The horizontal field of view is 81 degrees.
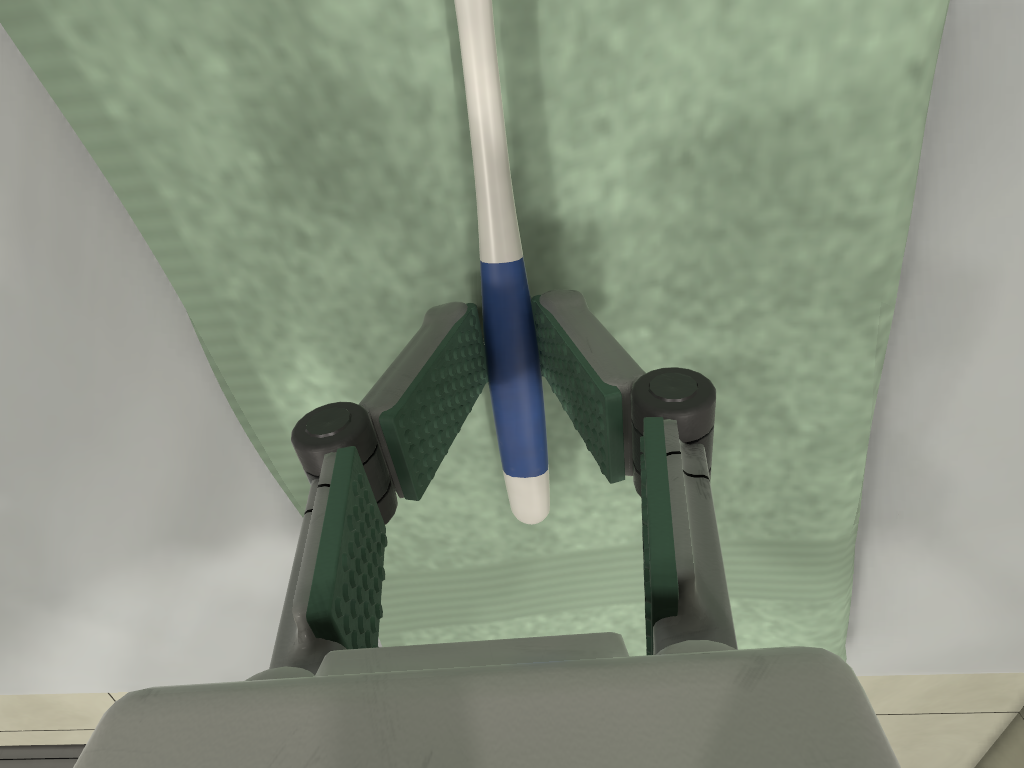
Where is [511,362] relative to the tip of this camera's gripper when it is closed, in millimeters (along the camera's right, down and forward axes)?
(1, 2, 2)

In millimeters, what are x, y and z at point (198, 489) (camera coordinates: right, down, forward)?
(-122, 41, 234)

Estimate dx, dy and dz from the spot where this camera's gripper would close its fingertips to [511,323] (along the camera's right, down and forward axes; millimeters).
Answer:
(1, -8, -4)

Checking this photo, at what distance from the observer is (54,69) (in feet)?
0.459

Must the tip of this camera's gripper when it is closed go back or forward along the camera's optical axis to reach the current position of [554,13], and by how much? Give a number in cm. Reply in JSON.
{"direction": "back", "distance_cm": 2.4}

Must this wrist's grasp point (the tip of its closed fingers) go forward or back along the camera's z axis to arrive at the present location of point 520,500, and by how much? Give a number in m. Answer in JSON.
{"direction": "forward", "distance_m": 0.034}

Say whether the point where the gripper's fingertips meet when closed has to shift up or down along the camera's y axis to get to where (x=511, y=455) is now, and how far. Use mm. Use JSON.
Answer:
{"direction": "down", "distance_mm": 29}

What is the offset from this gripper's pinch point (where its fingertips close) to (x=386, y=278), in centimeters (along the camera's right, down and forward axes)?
(-3.5, -2.2, 1.3)

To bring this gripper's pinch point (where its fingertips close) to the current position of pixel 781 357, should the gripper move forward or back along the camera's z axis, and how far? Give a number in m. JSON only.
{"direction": "forward", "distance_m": 0.023}

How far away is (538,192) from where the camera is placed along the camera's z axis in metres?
0.157

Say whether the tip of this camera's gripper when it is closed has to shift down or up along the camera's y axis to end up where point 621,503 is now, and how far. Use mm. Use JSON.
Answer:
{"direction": "down", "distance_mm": 52}

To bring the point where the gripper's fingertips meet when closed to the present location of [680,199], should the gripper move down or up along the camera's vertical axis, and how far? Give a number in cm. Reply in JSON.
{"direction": "up", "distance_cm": 4.0}

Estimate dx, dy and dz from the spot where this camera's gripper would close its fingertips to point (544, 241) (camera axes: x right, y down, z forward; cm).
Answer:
(1.0, -3.1, 0.6)

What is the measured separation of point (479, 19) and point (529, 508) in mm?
136

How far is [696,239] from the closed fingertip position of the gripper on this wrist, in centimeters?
5.9

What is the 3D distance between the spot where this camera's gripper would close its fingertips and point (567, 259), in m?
0.032

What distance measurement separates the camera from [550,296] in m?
0.152

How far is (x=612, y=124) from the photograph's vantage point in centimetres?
14.7
